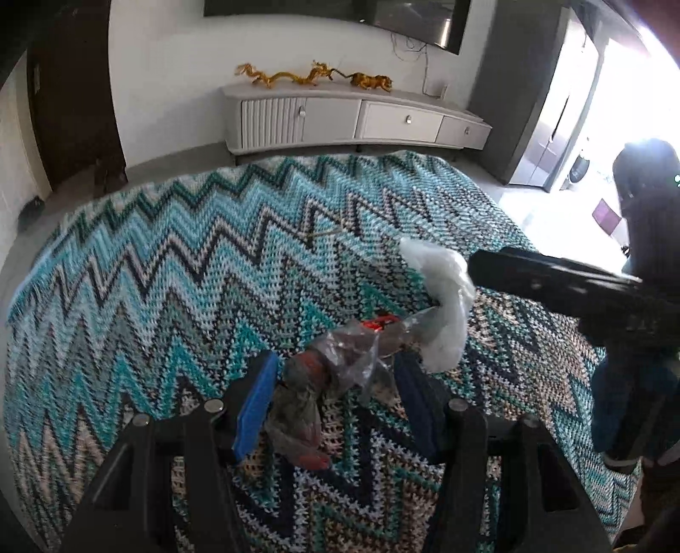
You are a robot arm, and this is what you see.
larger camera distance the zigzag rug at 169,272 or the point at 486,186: The point at 486,186.
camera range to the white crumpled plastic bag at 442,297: 16.3 cm.
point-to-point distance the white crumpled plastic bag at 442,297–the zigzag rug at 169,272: 19.3 cm.
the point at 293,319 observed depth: 15.8 cm.
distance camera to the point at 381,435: 12.2 cm.
